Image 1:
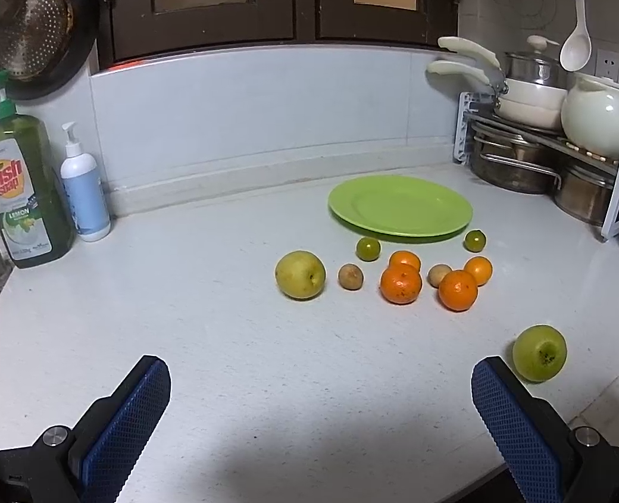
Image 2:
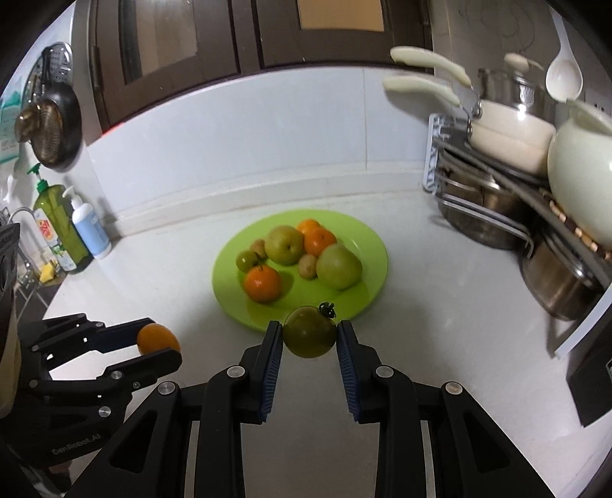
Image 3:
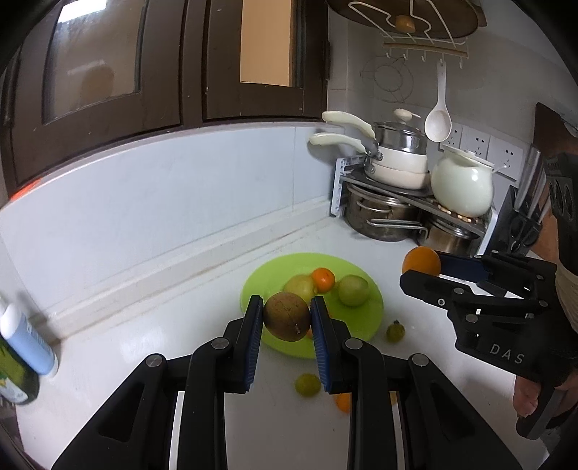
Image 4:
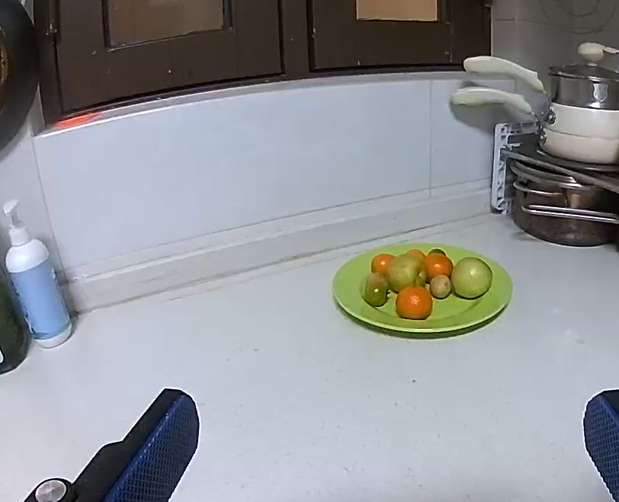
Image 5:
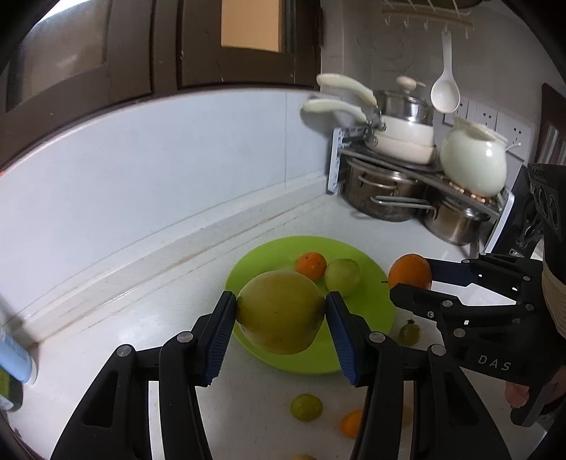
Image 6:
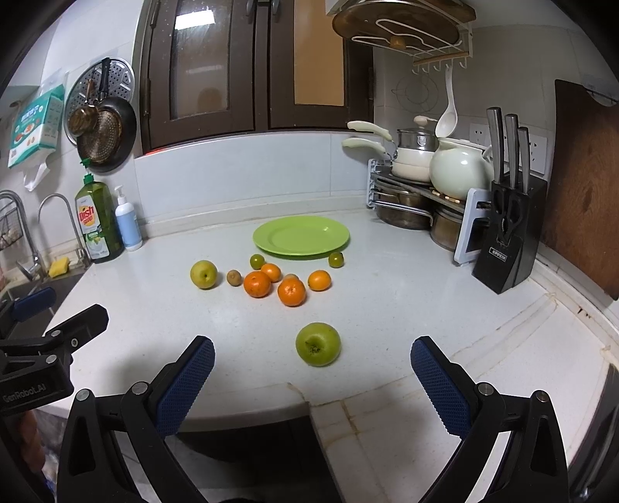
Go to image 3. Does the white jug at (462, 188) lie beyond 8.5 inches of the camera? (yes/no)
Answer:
Yes
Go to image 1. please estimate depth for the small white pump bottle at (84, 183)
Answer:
18.1 inches
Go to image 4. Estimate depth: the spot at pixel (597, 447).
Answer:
3.5 inches
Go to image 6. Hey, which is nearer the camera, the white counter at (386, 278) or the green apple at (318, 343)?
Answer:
The green apple
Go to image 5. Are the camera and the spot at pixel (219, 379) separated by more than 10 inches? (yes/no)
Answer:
No
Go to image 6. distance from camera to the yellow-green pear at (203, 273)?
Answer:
14.6 inches
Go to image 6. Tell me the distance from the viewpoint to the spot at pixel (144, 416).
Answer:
1.9 inches
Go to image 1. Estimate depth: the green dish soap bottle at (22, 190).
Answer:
15.4 inches
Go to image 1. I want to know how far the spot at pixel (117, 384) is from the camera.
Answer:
11.0 inches
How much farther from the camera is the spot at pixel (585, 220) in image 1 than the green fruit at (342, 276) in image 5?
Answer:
11.0 inches
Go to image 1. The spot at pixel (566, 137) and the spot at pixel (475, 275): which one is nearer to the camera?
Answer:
The spot at pixel (475, 275)
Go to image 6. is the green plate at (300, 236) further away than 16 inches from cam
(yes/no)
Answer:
Yes
